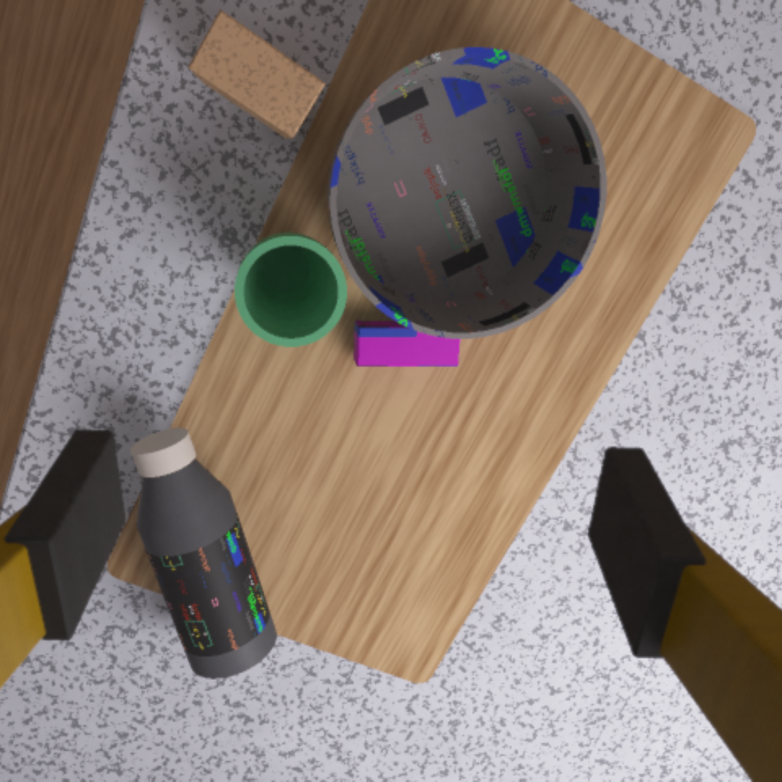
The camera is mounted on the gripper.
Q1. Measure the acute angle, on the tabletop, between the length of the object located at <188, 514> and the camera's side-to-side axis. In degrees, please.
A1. Around 77°.

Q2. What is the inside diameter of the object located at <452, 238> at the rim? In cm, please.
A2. Around 12.1 cm.

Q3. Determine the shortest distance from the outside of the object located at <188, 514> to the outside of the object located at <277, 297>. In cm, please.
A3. Around 7.3 cm.

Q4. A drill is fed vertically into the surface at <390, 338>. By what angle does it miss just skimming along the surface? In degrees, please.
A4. Around 90°.

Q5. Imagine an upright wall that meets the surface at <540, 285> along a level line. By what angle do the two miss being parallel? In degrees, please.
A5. Around 3°.

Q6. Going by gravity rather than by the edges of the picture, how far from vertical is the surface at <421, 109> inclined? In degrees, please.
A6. Around 90°.

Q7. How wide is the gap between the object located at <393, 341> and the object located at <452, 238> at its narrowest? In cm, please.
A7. Around 0.7 cm.

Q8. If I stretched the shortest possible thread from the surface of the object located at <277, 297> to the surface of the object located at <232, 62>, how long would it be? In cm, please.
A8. Around 4.0 cm.

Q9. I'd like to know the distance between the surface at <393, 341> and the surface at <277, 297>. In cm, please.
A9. Around 6.4 cm.

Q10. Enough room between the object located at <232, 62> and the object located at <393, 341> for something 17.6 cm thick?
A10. No.

